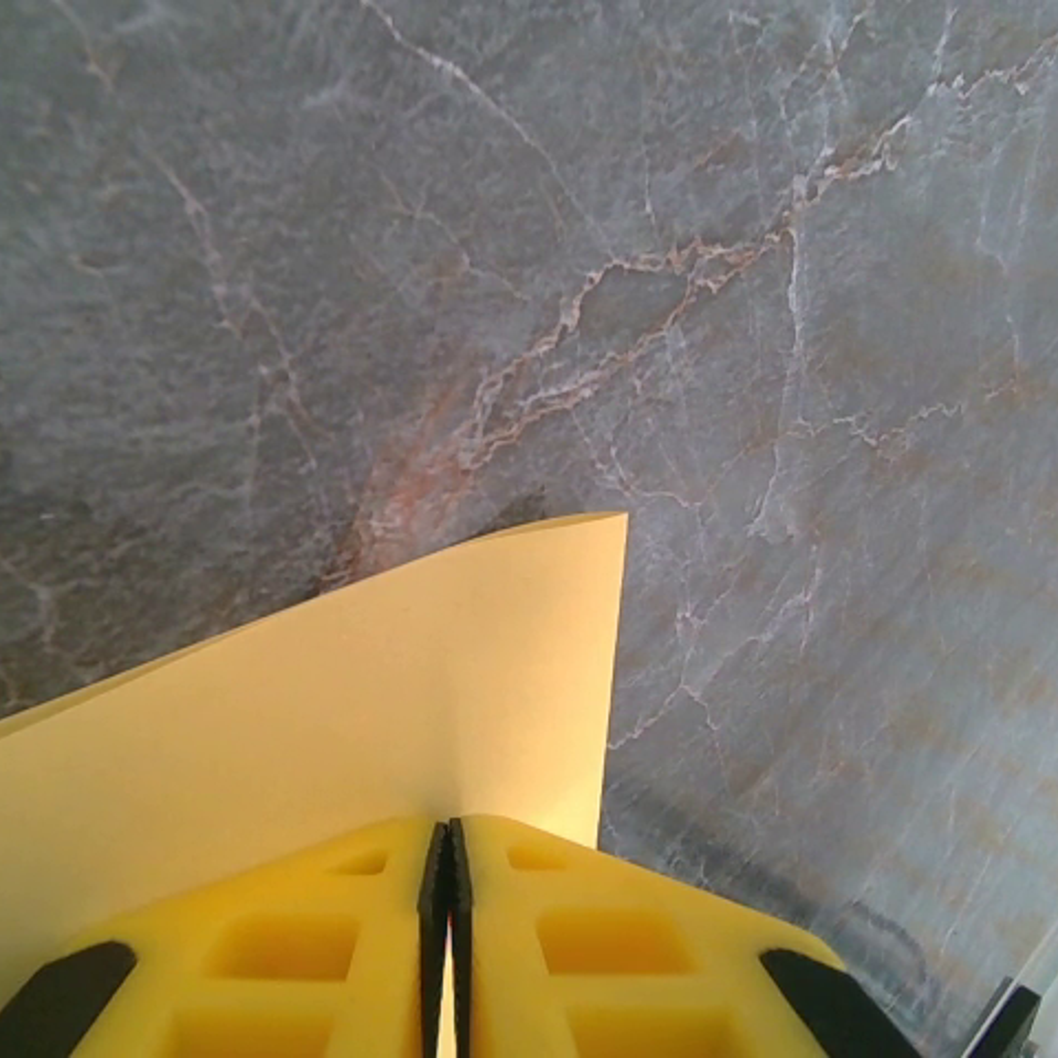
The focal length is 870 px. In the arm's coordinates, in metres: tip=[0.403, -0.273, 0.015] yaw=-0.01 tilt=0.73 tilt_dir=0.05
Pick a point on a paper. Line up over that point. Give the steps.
Paper: at (439, 684)
Spot straight below the gripper: (440, 849)
Gap right in the picture: about 0.000 m
Gap up in the picture: about 0.022 m
Picture right, in the arm's axes = (cos(yaw), sin(yaw)) = (cos(-0.01), sin(-0.01)) = (1.000, -0.010)
Picture up, in the arm's axes = (-sin(yaw), cos(yaw)) = (0.010, 1.000)
Move = gap right * picture right + gap up * picture up = 0.000 * (1.000, -0.010) + 0.022 * (0.010, 1.000) = (0.000, 0.022) m
Goal = tip + move = (0.403, -0.273) + (0.000, 0.022) = (0.403, -0.251) m
Length of the move = sqrt(0.000^2 + 0.022^2) = 0.022 m
Lined up before moving (within 0.02 m)? 0.022 >= 0.02, so no
